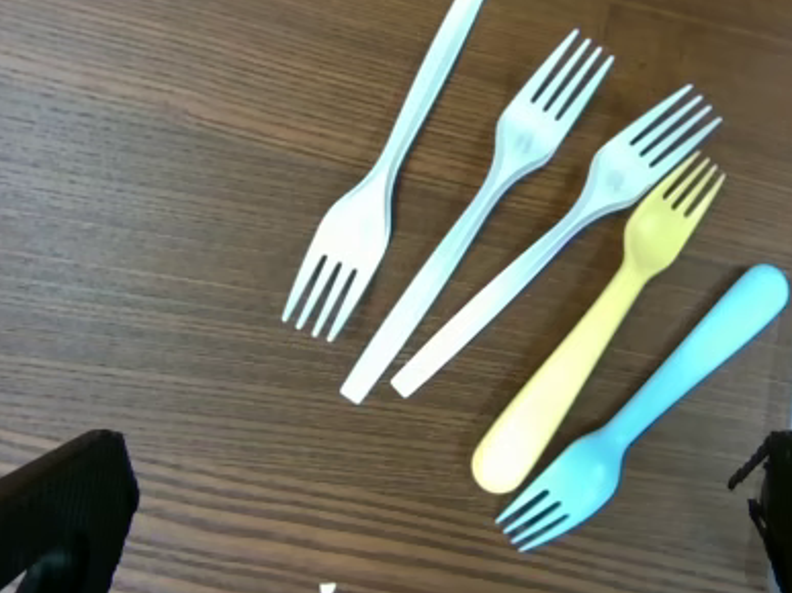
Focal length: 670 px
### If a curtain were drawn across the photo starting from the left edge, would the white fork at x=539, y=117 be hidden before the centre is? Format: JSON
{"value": "no"}

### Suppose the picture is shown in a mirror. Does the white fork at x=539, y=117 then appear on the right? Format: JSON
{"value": "no"}

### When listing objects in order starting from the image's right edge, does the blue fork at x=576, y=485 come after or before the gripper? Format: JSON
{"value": "before"}

